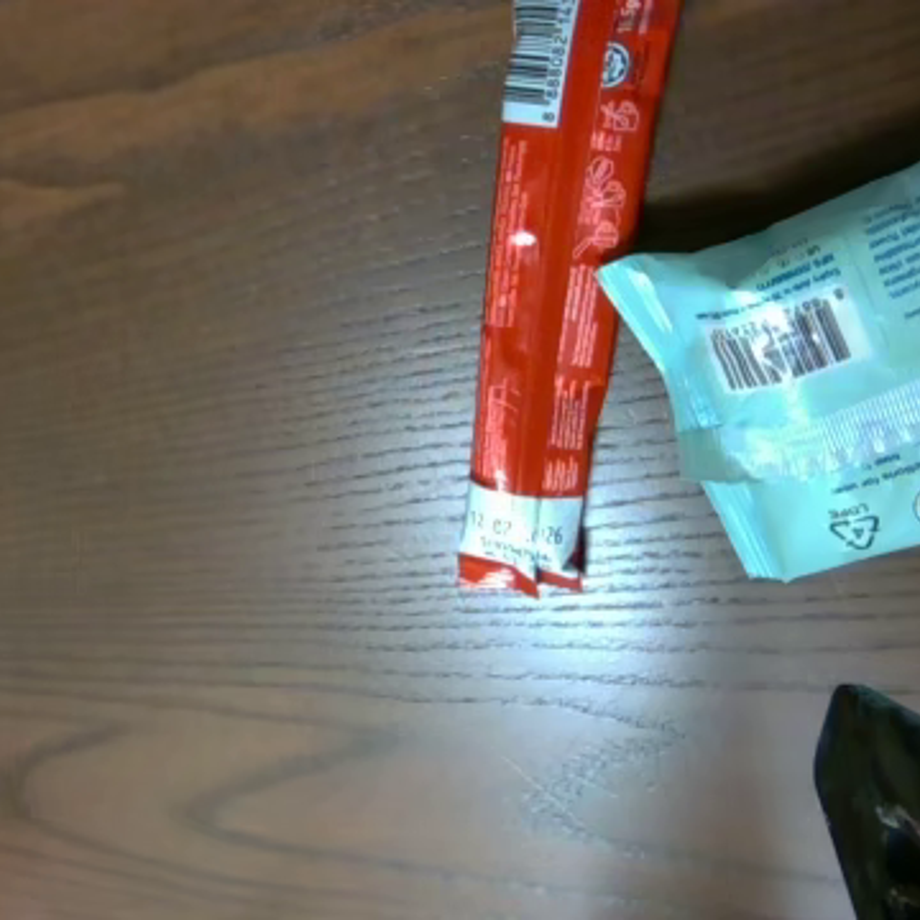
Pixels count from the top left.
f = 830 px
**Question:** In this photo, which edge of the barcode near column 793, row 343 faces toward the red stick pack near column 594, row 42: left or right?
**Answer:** left

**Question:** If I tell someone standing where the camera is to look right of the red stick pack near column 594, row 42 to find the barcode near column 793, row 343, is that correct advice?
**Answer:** yes

